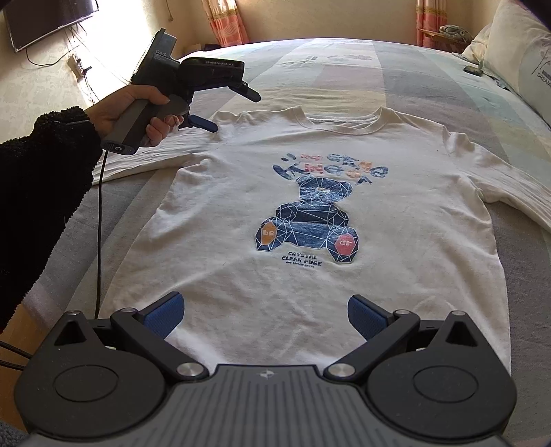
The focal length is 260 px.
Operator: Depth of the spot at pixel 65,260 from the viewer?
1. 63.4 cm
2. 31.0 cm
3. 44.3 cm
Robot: 2. 31.0 cm
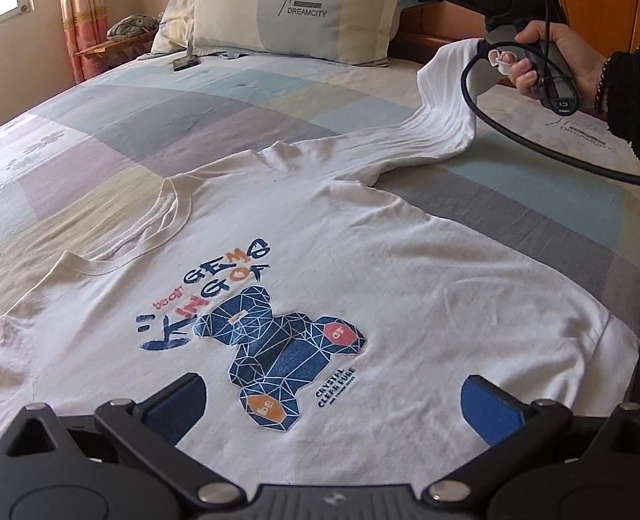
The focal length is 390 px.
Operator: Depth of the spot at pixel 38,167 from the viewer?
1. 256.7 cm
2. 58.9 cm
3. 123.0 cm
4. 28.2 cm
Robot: 2. 58.9 cm
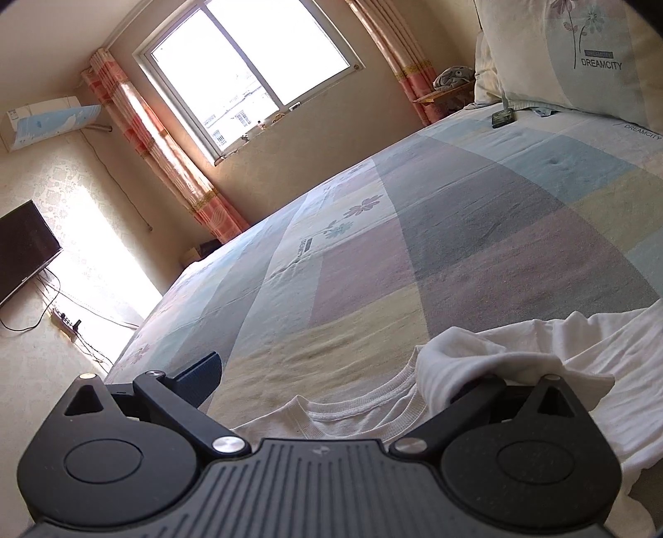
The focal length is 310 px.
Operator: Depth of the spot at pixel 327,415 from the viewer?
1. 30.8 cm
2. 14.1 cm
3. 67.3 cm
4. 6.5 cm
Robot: 1. 30.8 cm
